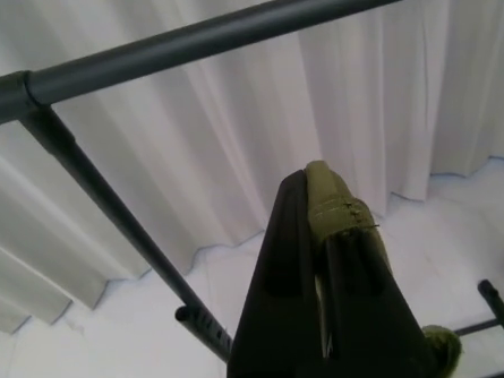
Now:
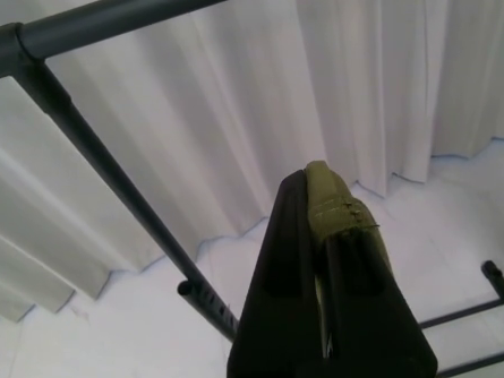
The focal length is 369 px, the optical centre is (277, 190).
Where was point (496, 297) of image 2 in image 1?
[492, 316]
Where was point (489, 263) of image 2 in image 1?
[486, 282]
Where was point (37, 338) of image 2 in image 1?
[32, 351]
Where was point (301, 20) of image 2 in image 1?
[302, 42]
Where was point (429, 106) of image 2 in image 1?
[427, 126]
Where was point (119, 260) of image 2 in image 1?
[117, 269]
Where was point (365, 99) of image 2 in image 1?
[364, 118]
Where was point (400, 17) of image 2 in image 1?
[399, 40]
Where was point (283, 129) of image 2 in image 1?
[283, 146]
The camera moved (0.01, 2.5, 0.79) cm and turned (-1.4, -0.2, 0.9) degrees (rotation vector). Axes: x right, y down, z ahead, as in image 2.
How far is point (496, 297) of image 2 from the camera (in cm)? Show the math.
In image 1: (492, 316)
Lens distortion: small
With the camera's turn undone = (492, 316) rotated by (1.4, 0.2, -0.9) degrees = (494, 303)
Disparity in y = 303 - 297 = 6 px, too small to triangulate
Estimated depth ≈ 113.5 cm
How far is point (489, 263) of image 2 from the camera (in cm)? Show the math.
In image 1: (486, 282)
Lens distortion: small
With the camera's turn undone = (486, 282) rotated by (1.4, 0.2, -0.9) degrees = (488, 269)
Disparity in y = 269 - 263 = 6 px, too small to triangulate
Estimated depth ≈ 118.1 cm
